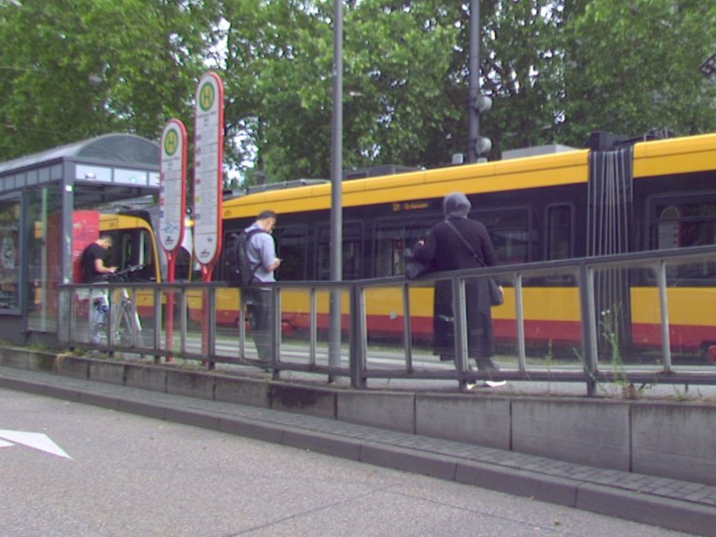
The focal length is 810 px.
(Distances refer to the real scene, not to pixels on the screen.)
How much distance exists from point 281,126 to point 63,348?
20270 mm

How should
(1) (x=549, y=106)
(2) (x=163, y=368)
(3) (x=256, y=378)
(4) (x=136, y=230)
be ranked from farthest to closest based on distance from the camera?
(1) (x=549, y=106)
(4) (x=136, y=230)
(2) (x=163, y=368)
(3) (x=256, y=378)

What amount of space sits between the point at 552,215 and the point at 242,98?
78.1 ft

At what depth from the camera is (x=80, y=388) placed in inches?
421

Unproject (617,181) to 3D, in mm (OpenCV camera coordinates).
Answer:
(3912, -1277, 11796)

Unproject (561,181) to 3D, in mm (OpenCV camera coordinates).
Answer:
(3229, -1345, 12488)

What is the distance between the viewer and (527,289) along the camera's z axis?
19.6 feet

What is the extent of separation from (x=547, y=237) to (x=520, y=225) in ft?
8.82

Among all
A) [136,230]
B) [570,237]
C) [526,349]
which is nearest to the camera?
[526,349]

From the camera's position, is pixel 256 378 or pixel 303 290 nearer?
pixel 303 290

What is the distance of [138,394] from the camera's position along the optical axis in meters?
9.92

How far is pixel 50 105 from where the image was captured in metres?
35.1

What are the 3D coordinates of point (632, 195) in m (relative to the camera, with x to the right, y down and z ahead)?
(4.06, -1.05, 11.56)

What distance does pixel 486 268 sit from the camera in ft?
21.2

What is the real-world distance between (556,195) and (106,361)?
6.87 m

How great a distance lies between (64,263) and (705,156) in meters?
9.16

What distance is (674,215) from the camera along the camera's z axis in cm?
1331

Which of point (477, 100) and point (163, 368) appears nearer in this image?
point (163, 368)

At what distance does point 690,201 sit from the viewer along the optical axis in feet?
35.3

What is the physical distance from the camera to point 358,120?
86.9 feet

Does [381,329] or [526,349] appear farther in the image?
[381,329]

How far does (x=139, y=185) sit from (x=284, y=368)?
594 cm

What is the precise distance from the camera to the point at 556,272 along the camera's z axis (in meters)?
5.73
